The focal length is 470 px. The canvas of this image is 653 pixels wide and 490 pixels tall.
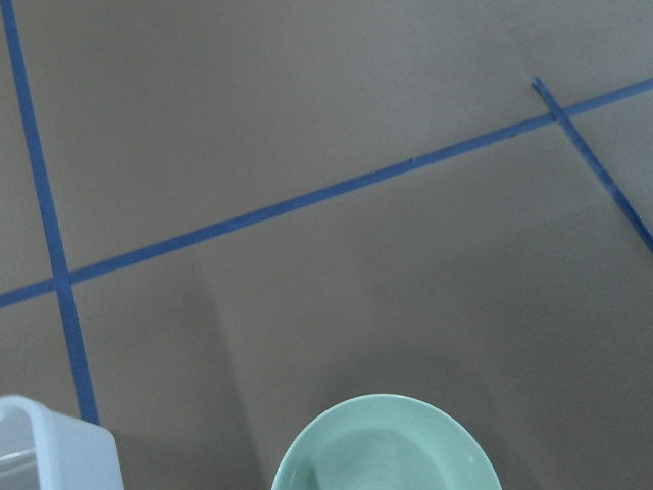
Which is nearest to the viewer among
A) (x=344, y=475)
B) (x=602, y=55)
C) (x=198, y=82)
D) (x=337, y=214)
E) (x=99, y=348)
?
(x=344, y=475)

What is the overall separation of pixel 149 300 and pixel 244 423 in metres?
0.10

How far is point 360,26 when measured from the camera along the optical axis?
0.41 meters

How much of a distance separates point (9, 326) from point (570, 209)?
0.40 m

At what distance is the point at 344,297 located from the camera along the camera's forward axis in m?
0.32

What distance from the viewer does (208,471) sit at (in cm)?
27.7

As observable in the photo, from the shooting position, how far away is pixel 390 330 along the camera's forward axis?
1.026ft

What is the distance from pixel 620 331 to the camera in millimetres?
319

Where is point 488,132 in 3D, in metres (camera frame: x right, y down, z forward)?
(0.128, -0.092, 0.376)

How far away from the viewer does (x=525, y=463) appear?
0.935 feet

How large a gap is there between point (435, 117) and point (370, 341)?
0.19 meters

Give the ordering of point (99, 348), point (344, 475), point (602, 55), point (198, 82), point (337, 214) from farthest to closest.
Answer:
point (602, 55) → point (198, 82) → point (337, 214) → point (99, 348) → point (344, 475)

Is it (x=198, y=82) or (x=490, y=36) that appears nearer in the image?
(x=198, y=82)

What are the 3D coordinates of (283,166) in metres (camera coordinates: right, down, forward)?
(-0.033, -0.061, 0.357)

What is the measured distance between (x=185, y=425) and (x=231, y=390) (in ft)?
0.11

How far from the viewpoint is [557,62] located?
1.333 feet

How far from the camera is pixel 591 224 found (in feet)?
1.15

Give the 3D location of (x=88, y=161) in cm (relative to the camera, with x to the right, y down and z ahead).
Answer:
(-17.7, -6.4, 35.2)

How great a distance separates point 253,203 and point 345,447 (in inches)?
6.90

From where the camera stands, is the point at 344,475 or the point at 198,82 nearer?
the point at 344,475

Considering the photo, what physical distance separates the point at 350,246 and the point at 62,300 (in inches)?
7.68

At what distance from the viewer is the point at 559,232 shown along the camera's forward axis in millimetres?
346

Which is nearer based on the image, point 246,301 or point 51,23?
point 246,301
